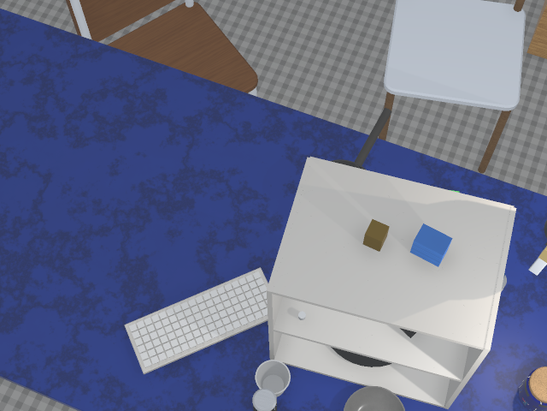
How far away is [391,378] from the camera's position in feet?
6.80

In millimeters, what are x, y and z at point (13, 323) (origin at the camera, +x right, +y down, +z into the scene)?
(-630, 284, 2154)

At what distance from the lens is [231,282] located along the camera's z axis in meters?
2.18

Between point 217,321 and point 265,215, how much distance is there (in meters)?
0.31

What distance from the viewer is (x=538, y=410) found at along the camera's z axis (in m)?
2.02

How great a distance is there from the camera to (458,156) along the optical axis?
10.826 ft

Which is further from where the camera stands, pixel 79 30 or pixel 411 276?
pixel 79 30

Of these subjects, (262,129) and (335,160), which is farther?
(262,129)

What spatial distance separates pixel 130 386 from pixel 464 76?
151.8 centimetres

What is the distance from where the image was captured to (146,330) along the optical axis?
2125 millimetres

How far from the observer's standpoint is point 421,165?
2330 millimetres

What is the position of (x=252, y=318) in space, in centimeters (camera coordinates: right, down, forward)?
(-5.0, 27.0, 213.5)

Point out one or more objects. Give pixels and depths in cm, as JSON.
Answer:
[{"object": "keyboard", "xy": [199, 321], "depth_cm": 213.2}]

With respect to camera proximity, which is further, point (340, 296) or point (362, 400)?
point (362, 400)

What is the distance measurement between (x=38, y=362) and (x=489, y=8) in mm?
1895

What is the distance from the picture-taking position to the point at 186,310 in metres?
2.15

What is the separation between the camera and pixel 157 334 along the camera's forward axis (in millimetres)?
2123

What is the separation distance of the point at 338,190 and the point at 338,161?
464 millimetres
